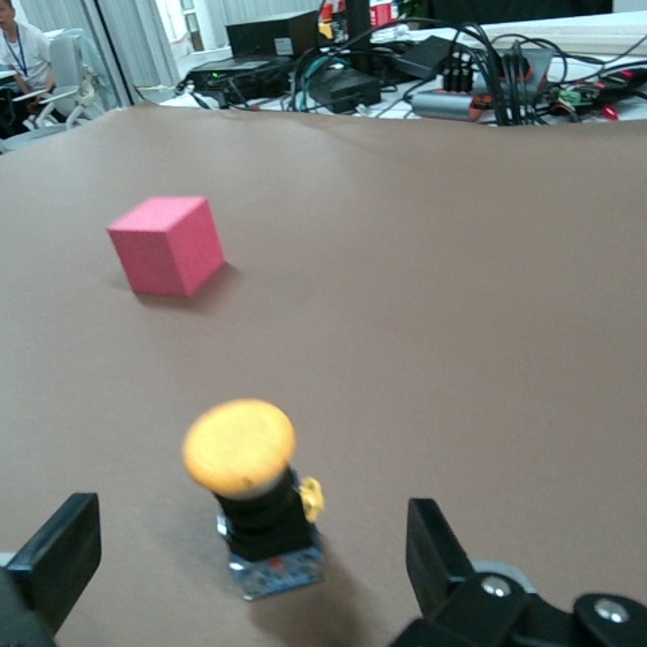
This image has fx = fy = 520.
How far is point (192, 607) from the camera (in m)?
0.21
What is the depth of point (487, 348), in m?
0.30
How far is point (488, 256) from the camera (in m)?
0.38
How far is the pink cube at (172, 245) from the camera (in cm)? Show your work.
True size ≈ 8.1 cm
Opposite edges: (122, 266), (215, 229)
Size in the image = √((215 - 122)² + (266 - 229)²) = 100 px
Distance = focal length × true size / size in the image = 520 × 8.1 / 100 = 42.1 cm
